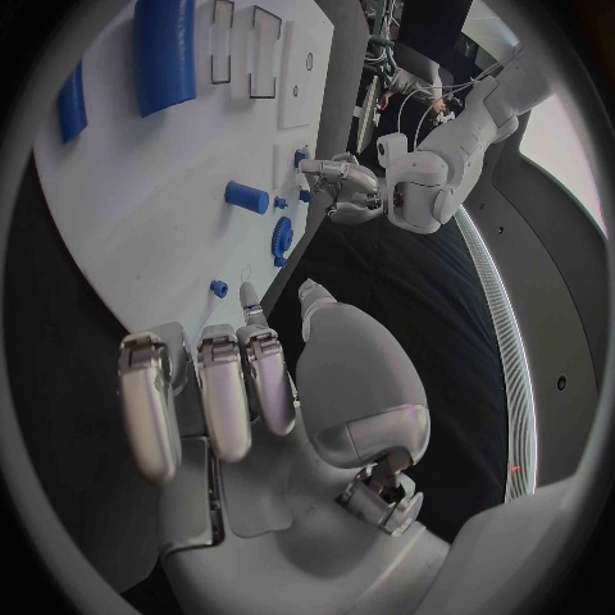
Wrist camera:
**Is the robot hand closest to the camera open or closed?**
Open

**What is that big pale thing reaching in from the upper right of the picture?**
It is another robot arm with a metallic, fingered hand.

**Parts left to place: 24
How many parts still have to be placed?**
24 parts

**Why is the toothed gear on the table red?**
The toothed gear on the table is actually blue, not red.

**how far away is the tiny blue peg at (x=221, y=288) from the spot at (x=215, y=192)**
Just about 2.7 inches.

